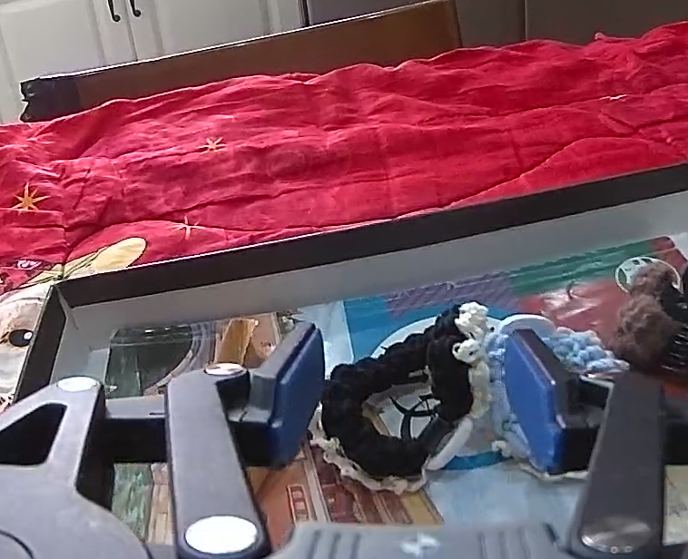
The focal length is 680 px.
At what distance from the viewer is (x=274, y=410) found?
10.9cm

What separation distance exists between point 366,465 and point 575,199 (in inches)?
6.22

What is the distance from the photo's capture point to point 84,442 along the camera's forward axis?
0.086 m

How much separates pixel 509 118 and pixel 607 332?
0.219 m

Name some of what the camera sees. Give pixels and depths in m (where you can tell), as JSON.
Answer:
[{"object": "black box lid", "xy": [394, 241], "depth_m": 0.291}, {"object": "light blue crocheted scrunchie", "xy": [566, 341]}, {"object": "brown fuzzy hair clip", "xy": [666, 328], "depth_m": 0.220}]

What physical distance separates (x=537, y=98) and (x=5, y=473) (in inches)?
17.60

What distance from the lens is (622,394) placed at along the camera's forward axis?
0.096 m

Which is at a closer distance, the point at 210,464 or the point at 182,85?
the point at 210,464

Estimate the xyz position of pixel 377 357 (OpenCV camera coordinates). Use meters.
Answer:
(0.013, 0.031, 0.268)

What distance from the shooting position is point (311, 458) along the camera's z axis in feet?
0.768

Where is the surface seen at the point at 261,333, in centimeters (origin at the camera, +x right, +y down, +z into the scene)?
(-3.5, 2.3, 28.7)

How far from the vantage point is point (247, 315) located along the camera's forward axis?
0.969 ft

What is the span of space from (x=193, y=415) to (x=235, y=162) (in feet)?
1.116

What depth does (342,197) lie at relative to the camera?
14.93 inches

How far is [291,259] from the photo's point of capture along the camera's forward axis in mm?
289

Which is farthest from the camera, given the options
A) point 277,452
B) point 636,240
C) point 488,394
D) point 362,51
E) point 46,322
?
point 362,51

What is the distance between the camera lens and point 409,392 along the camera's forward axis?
0.821 feet

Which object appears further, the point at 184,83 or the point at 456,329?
the point at 184,83
